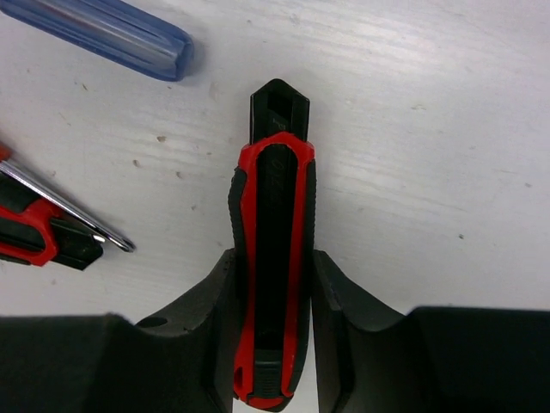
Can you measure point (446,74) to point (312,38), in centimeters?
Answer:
They're about 5.3 cm apart.
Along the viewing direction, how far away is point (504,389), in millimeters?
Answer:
Estimated at 30 mm.
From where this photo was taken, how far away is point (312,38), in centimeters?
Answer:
It's about 12.3 cm away.
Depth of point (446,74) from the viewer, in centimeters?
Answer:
I'd estimate 12.9 cm.
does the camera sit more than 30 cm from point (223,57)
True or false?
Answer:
false
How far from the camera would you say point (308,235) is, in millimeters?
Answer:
I'd estimate 130 mm.
